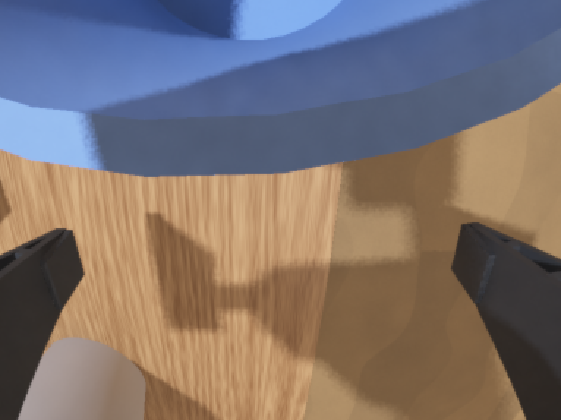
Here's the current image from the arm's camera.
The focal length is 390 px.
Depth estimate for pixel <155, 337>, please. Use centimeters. roughly 16.8 centimeters
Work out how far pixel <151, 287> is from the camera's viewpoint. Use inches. roughly 6.1 inches
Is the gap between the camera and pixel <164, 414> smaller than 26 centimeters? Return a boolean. true
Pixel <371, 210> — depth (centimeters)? roughly 14.4 centimeters
